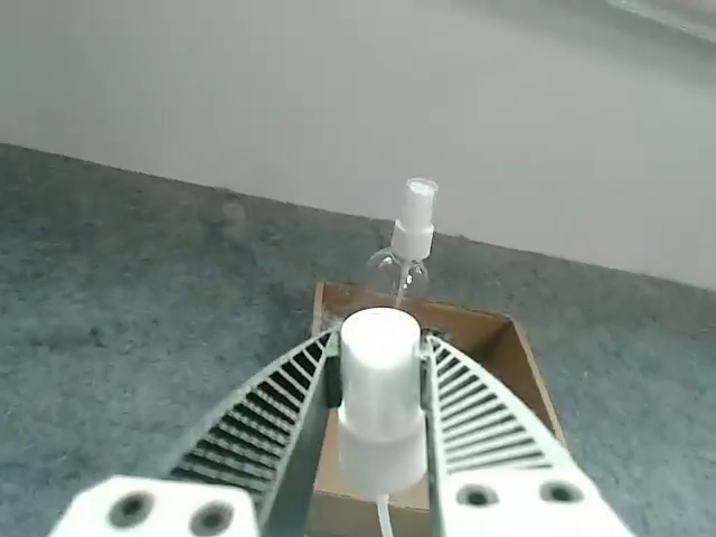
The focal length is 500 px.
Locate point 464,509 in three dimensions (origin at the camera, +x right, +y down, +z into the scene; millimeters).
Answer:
(15, 34, 71)

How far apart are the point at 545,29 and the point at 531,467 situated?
1.387ft

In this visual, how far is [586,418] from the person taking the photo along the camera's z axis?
0.373 metres

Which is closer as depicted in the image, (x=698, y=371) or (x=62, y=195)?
(x=62, y=195)

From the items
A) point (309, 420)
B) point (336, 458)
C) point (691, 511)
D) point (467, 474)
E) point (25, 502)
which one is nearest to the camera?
point (467, 474)

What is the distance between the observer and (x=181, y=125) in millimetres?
442

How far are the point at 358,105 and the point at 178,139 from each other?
0.162 m

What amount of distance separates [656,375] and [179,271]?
0.405 m

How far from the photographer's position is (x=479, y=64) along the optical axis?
1.405 ft

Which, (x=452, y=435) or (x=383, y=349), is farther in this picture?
(x=383, y=349)

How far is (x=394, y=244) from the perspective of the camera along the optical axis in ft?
0.942

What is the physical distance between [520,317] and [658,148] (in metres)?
0.217

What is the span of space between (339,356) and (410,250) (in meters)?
0.162

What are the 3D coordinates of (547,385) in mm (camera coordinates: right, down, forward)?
(146, 90, 390)

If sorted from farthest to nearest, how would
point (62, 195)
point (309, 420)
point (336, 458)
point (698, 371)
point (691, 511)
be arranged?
point (698, 371)
point (62, 195)
point (691, 511)
point (336, 458)
point (309, 420)

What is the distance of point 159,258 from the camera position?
0.381 meters

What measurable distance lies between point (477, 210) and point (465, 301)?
0.114 meters

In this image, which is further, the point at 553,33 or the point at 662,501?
the point at 553,33

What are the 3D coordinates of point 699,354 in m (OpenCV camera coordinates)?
(0.326, 0.082, 0.482)

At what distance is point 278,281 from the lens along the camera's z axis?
39.8cm

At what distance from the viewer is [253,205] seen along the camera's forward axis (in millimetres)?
472

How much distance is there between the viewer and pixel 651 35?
422mm

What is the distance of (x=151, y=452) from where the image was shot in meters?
0.266
